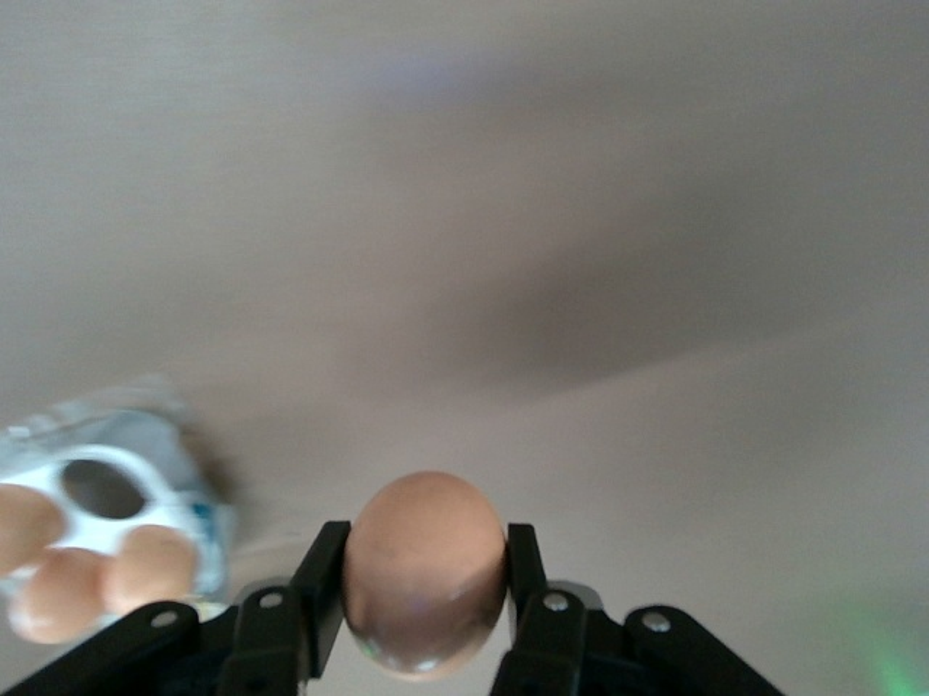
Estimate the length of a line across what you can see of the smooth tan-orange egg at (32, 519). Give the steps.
Physical size ≈ 3.2 cm
Edges: (32, 489), (32, 560)
Size in pixels = 560 - 489 = 71 px
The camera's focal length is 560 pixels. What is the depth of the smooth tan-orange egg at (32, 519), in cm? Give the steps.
Distance from the camera = focal length × physical size / size in pixels = 560 × 3.2 / 71 = 25.2 cm
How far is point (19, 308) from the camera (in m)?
0.250
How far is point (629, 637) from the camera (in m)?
0.106
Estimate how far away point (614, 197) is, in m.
0.239
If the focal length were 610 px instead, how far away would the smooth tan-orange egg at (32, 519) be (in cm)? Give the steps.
Distance from the camera = focal length × physical size / size in pixels = 610 × 3.2 / 71 = 27.5 cm
